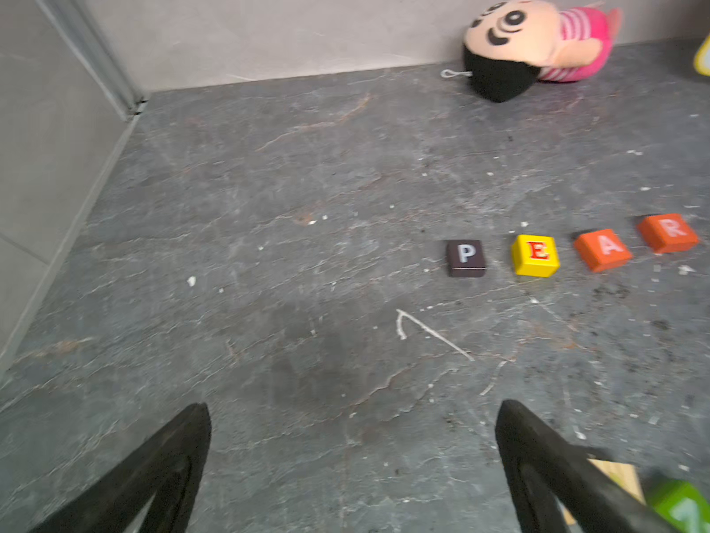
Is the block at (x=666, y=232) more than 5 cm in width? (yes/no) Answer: no
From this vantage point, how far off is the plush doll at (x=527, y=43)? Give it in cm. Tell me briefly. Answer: 32.9 cm, roughly.
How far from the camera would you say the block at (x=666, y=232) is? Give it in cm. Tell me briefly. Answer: About 26.5 cm.
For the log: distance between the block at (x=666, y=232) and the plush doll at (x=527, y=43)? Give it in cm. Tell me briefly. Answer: They're about 22.8 cm apart.
